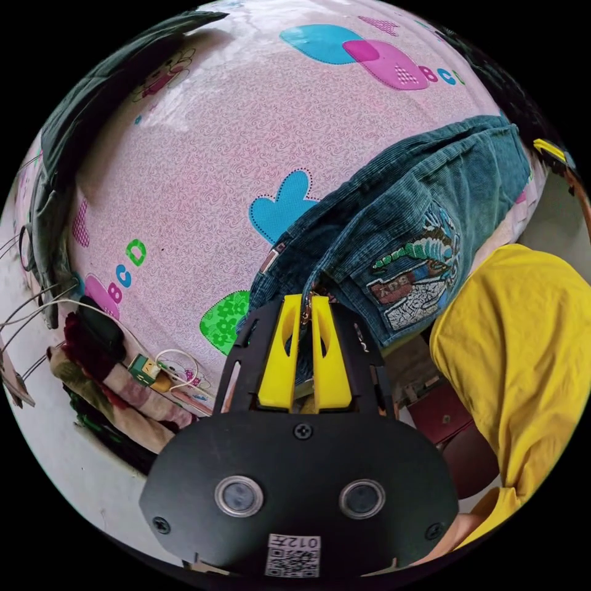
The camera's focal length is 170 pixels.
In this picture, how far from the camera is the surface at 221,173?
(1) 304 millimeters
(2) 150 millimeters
(2)
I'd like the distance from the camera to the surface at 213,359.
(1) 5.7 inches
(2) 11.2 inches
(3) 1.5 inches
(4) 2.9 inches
(2)
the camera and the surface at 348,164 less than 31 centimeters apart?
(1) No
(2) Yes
(2)
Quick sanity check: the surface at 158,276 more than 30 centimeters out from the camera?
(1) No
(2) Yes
(1)
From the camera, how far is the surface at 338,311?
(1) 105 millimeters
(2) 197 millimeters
(1)
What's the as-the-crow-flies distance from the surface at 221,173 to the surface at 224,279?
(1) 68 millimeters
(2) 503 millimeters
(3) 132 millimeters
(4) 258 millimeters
(3)
